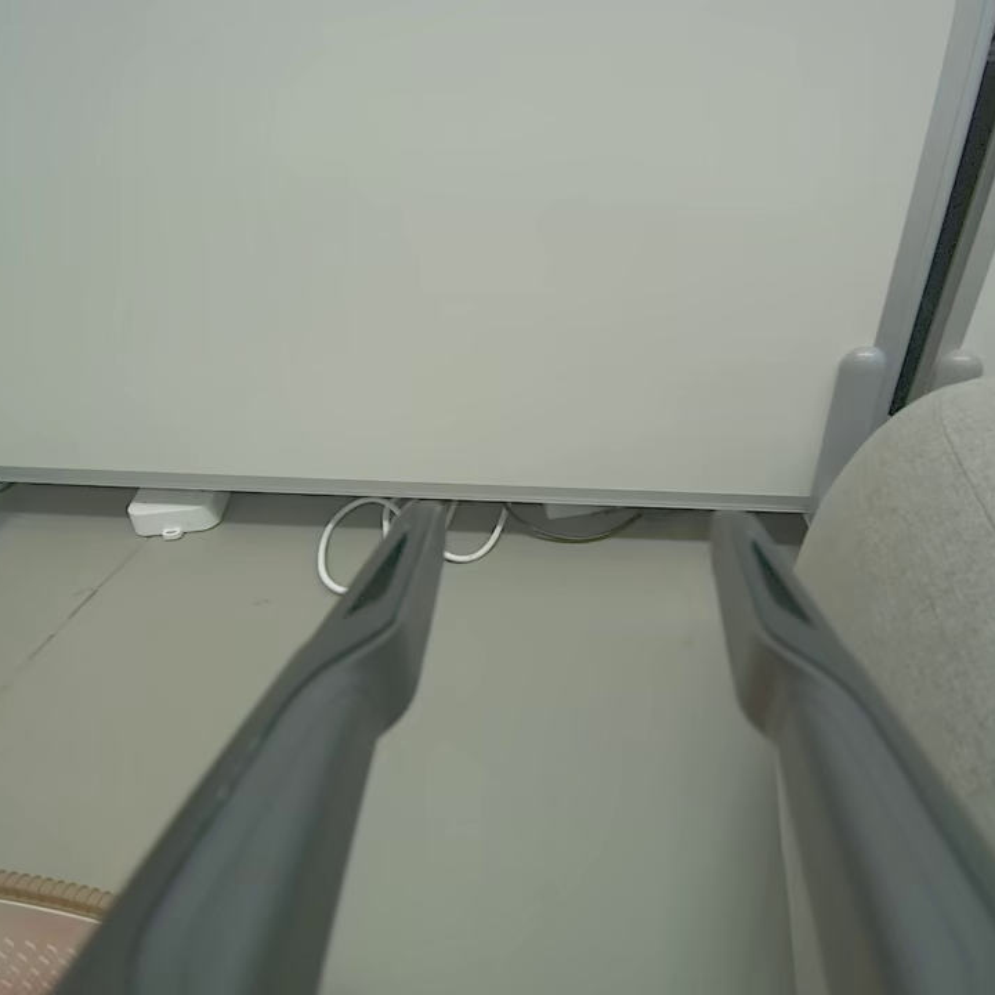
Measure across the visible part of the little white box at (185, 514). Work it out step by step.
Actual span: about 10.1 cm
Endpoints: (127, 512), (221, 516)
Span in pixels = sqrt((221 - 127)^2 + (516 - 512)^2) = 94 px
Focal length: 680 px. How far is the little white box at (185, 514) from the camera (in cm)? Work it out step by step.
Distance from the camera = focal length * actual span / span in pixels = 680 * 10.1 / 94 = 73.1 cm
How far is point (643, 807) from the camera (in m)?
0.51
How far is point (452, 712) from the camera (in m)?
0.58
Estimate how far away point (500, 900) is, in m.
0.46
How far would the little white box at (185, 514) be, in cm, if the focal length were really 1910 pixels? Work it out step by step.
Distance from the camera = focal length * actual span / span in pixels = 1910 * 10.1 / 94 = 205.2 cm
